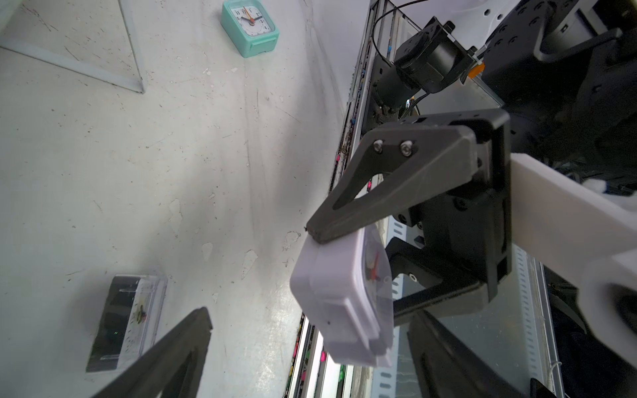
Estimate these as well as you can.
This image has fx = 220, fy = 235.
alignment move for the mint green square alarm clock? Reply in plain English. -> 3.6 inches to the left and 5.8 inches up to line up with the mint green square alarm clock.
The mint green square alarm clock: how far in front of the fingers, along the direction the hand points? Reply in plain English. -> Around 12.8 inches to go.
